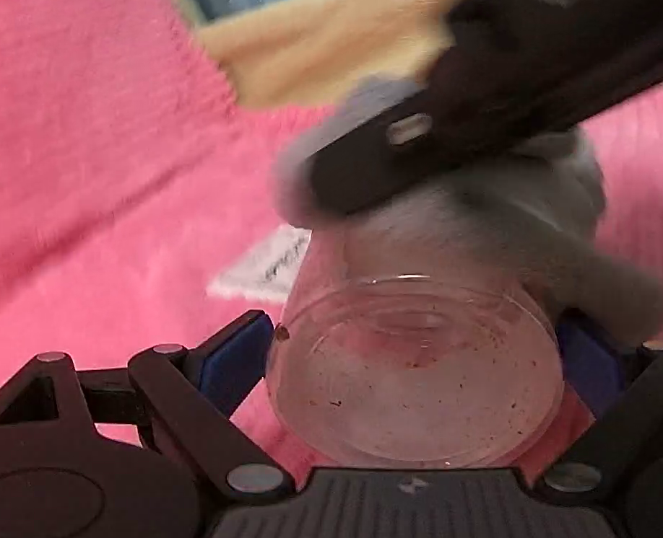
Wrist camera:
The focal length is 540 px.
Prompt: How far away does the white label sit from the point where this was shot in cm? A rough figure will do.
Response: 34cm

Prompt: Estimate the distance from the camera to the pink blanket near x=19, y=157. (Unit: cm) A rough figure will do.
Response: 44cm

